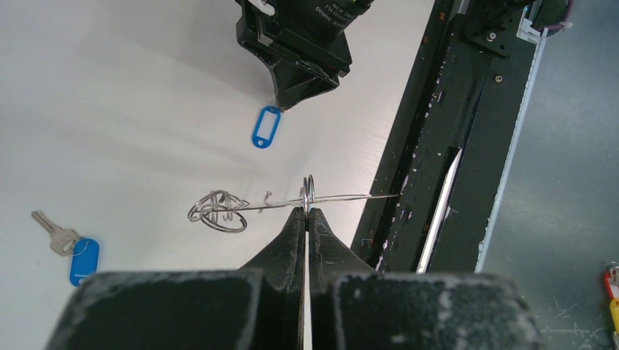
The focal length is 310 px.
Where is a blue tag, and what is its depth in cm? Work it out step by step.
Position in the image: (85, 262)
Edges: (72, 260), (97, 264)
Size in the image = √((97 − 72)² + (264 − 260)²) = 25 px
Actual size ≈ 2.3 cm
Depth = focal length × actual size ÷ size in the image = 310 × 2.3 ÷ 25 = 28.5 cm
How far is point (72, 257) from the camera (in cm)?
30.6
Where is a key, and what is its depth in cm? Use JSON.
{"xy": [63, 236], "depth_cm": 30.6}
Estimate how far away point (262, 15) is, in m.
0.22
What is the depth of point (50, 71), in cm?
31.7
